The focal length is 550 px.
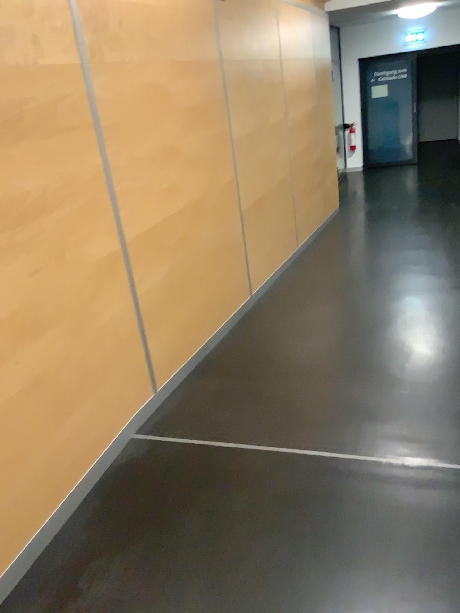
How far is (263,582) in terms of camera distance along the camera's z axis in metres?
1.68

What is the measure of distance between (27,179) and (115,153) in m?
0.60

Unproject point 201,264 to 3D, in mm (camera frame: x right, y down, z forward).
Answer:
(-170, -248, 3302)

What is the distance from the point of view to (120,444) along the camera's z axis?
7.92ft

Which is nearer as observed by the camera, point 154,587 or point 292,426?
point 154,587

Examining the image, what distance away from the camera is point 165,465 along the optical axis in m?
2.28

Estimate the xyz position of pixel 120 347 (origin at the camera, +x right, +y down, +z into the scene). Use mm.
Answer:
(-480, 183, 2437)

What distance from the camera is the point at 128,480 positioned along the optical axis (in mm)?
2218

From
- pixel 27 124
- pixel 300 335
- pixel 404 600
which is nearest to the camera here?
pixel 404 600

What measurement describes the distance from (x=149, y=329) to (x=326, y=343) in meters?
1.14

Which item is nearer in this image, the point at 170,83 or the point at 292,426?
the point at 292,426

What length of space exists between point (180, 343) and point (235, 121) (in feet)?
5.73

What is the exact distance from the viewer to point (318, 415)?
2.49 m

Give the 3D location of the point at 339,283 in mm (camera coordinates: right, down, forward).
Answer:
(879, -188, 4430)

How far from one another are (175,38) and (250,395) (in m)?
1.91

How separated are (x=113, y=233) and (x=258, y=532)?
133cm

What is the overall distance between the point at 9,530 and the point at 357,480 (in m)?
1.21

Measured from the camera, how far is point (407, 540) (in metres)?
1.75

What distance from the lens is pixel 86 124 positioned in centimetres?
217

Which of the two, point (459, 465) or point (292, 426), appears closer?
point (459, 465)

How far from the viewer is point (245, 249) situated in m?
4.08

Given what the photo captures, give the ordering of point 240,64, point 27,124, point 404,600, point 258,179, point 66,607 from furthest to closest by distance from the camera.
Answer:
point 258,179 → point 240,64 → point 27,124 → point 66,607 → point 404,600

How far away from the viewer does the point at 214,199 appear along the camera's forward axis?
11.4 feet
